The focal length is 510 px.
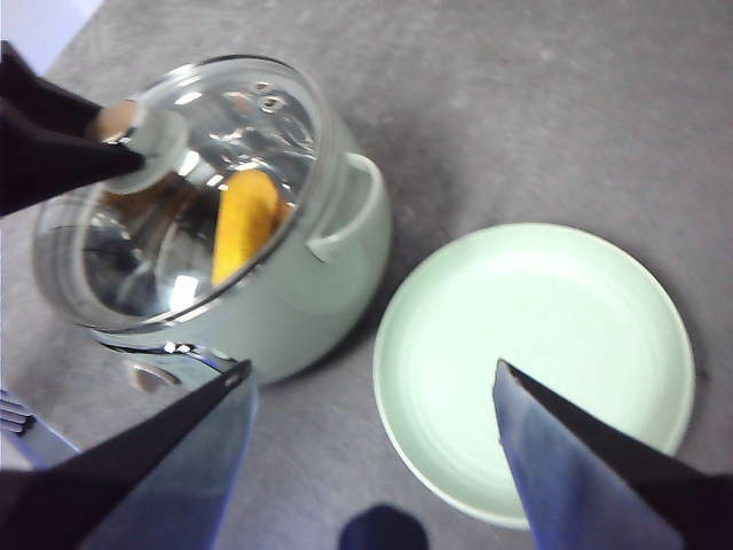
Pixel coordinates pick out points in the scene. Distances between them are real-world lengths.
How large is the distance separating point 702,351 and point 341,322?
24.0 cm

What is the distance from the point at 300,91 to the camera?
37.6cm

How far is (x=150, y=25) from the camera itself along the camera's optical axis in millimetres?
846

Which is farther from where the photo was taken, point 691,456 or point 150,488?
point 691,456

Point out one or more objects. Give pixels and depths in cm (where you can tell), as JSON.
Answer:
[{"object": "steamer", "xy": [333, 276], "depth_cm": 35.6}, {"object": "glass lid", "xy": [196, 172]}, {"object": "corn", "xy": [246, 224], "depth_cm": 41.0}]

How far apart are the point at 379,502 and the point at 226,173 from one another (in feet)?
1.00

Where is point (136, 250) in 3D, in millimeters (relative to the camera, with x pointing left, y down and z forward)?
(206, -20, 448)

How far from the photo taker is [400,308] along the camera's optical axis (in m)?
0.40

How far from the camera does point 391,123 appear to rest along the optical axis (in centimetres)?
53.2

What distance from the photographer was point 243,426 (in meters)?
0.12

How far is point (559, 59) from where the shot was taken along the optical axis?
1.593 feet

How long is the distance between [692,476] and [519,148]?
411 millimetres

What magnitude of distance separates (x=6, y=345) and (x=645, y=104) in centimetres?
69.9

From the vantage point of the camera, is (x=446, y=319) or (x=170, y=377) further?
(x=446, y=319)

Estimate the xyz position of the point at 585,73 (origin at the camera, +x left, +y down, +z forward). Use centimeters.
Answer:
(-18.8, -17.9, 46.5)

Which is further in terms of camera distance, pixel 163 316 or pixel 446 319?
pixel 446 319

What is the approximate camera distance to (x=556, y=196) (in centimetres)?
41.8

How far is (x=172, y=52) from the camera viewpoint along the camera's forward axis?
775 millimetres
